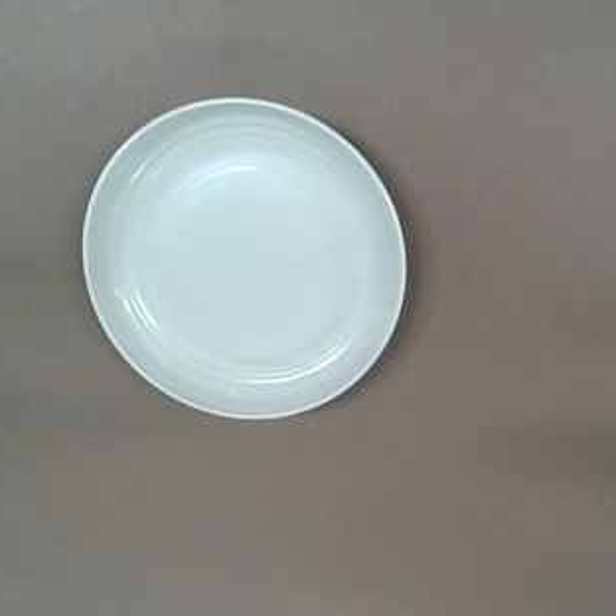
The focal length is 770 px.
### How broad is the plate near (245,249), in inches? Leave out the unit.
7.7

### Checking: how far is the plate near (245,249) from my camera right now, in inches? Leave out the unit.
19.1

